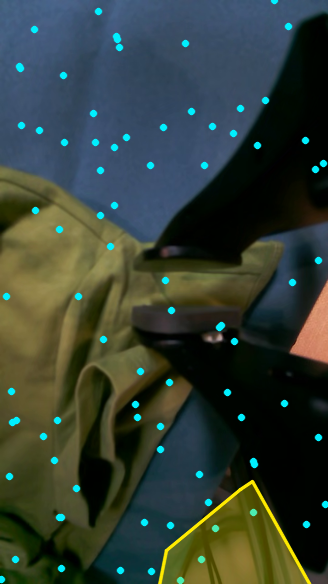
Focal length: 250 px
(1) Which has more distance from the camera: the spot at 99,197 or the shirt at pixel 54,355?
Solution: the spot at 99,197
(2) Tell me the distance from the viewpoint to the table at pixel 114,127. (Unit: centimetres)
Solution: approximately 13.7 cm
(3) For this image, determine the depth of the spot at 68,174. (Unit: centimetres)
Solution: approximately 14.4 cm
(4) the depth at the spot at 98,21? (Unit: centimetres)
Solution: approximately 12.4 cm
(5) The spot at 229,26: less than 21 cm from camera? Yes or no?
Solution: yes
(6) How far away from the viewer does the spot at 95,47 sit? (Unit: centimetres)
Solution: approximately 12.7 cm
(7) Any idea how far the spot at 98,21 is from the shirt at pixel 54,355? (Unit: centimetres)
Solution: approximately 16.9 cm
